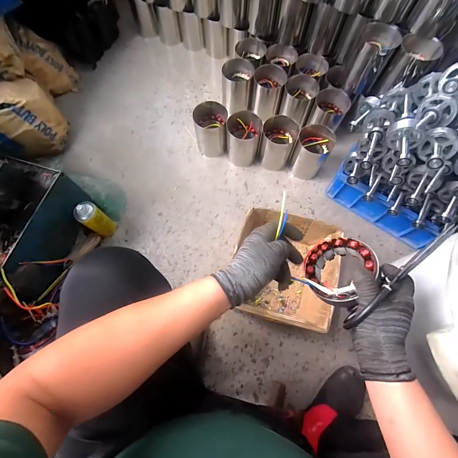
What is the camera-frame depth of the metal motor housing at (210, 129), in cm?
95.4
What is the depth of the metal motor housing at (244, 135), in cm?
93.6
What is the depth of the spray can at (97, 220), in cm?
82.1
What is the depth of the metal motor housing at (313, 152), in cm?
89.7
